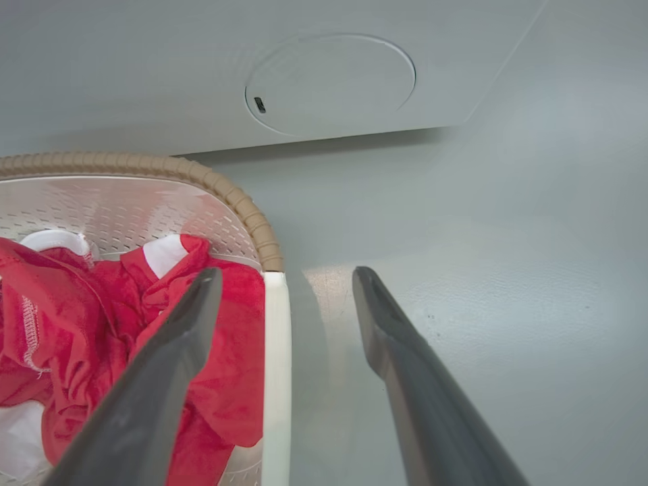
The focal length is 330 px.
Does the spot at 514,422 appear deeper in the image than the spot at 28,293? yes
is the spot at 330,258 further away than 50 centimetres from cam no
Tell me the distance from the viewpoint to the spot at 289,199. 30.4 centimetres
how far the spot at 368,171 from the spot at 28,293 26.4 centimetres
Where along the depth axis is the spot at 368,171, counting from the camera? 30.2 centimetres
